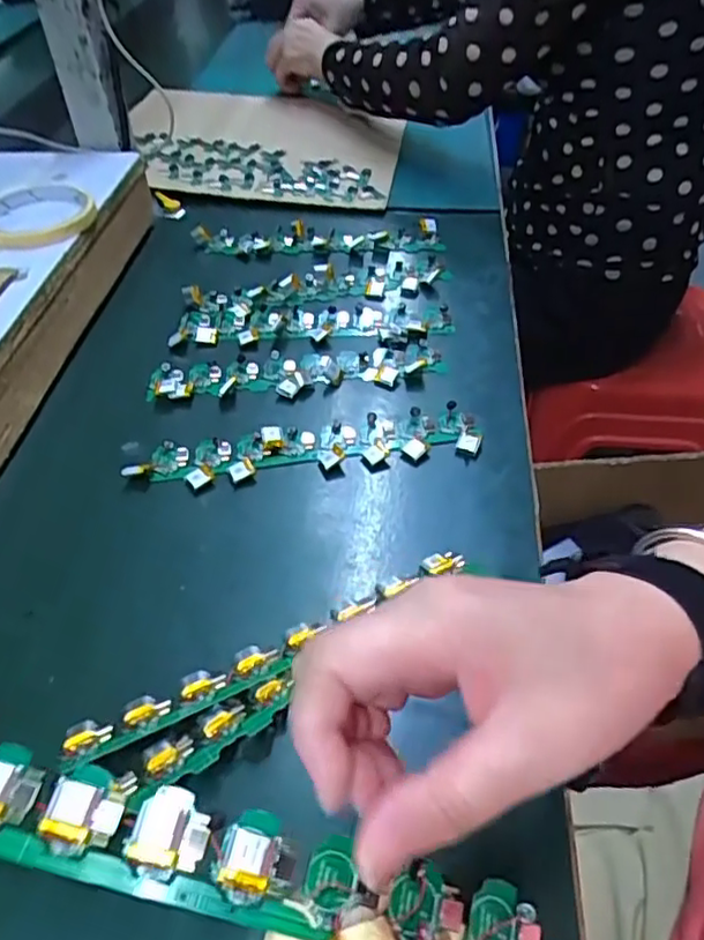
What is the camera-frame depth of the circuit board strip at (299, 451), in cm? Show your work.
Edge pixels: (120, 476), (478, 428)
True size parallel to the image plane ≈ 24.0 cm
Size in the image = √((478 − 120)² + (476 − 428)²) = 361 px
Focal length ≈ 700 px
Distance from the camera = focal length × true size / size in the image = 700 × 24.0 / 361 = 46.5 cm
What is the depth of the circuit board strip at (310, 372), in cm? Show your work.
Edge pixels: (151, 376), (434, 370)
True size parallel to the image plane ≈ 21.2 cm
Size in the image = √((434 − 151)² + (376 − 370)²) = 283 px
Distance from the camera = focal length × true size / size in the image = 700 × 21.2 / 283 = 52.4 cm
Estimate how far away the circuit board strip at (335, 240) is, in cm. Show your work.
Edge pixels: (194, 242), (438, 233)
True size parallel to the image plane ≈ 23.0 cm
Size in the image = √((438 − 194)² + (242 − 233)²) = 244 px
Distance from the camera = focal length × true size / size in the image = 700 × 23.0 / 244 = 66.0 cm
